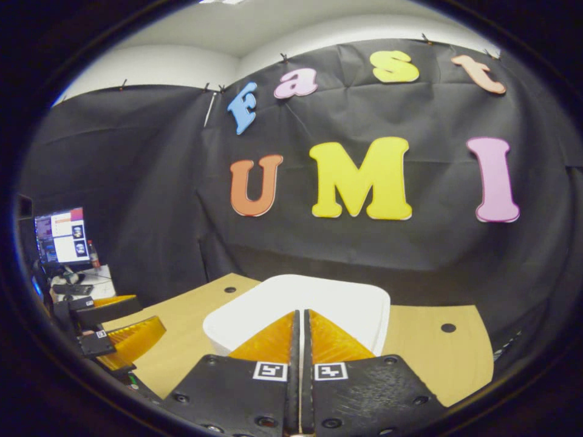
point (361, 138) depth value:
57.0 cm
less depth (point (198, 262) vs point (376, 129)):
Point (376, 129)
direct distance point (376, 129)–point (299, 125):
31.5 cm
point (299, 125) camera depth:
70.6 cm
